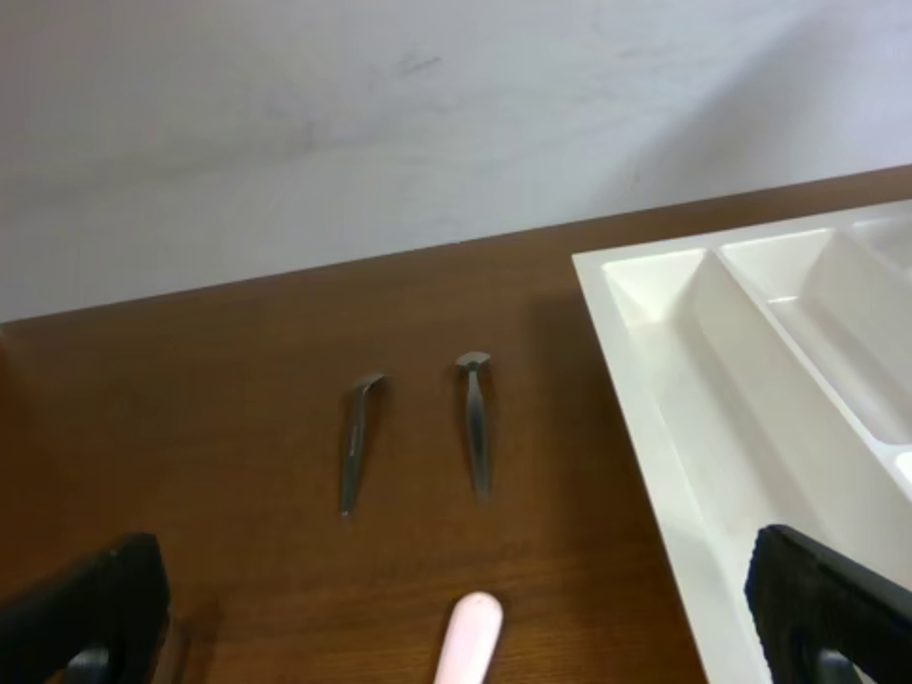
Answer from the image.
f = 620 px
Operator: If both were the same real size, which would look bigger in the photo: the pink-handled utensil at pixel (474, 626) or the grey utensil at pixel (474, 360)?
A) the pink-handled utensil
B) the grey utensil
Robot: A) the pink-handled utensil
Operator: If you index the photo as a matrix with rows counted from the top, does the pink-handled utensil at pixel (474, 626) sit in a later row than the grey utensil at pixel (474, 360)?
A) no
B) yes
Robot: B) yes
